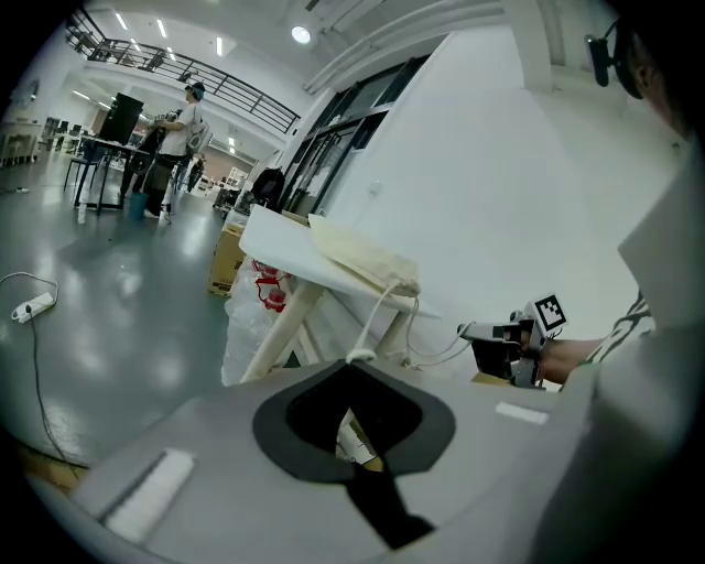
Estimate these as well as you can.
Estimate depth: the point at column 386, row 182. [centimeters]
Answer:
I'd estimate 109.4 cm.
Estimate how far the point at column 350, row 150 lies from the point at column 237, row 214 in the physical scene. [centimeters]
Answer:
Straight line: 189.0 cm.
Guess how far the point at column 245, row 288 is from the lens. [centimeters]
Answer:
Estimated at 70.4 cm.
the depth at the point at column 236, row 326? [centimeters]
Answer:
56.6 cm.
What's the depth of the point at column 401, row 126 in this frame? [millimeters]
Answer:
Approximately 1112 mm.
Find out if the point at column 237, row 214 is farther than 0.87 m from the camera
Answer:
Yep.
